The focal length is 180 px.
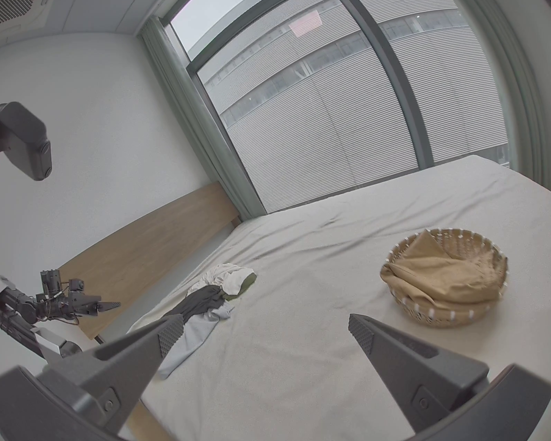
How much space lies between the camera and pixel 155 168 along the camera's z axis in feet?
3.905

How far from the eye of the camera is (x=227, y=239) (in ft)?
4.651

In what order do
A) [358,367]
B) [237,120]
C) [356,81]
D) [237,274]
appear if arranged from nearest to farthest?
[358,367] < [237,274] < [356,81] < [237,120]

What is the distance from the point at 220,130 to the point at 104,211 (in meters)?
1.133

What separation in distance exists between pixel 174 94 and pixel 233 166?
91.1cm

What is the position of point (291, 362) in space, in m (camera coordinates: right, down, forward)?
(0.041, 0.319, 0.336)

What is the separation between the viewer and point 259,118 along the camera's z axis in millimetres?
1394

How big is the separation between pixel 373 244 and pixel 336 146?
0.942 m

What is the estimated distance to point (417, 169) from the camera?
1.093 meters

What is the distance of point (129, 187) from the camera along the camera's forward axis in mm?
993

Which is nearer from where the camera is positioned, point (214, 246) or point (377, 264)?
point (377, 264)

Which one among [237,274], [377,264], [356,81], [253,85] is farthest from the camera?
[253,85]

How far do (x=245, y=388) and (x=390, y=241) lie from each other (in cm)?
60.8

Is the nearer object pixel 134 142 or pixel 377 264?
pixel 377 264

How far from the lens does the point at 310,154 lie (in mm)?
1368

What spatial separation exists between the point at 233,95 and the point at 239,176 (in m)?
0.739

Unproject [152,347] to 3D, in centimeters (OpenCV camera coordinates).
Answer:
(-5.3, 5.5, 5.7)

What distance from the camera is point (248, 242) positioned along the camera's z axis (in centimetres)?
116.2

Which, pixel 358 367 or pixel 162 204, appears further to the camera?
pixel 162 204

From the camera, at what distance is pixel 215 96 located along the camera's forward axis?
4.691 ft

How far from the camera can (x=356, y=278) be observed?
48.6 centimetres

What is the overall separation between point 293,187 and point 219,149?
713 mm

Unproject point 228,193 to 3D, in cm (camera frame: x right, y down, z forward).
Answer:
(-44.0, -25.9, 163.9)
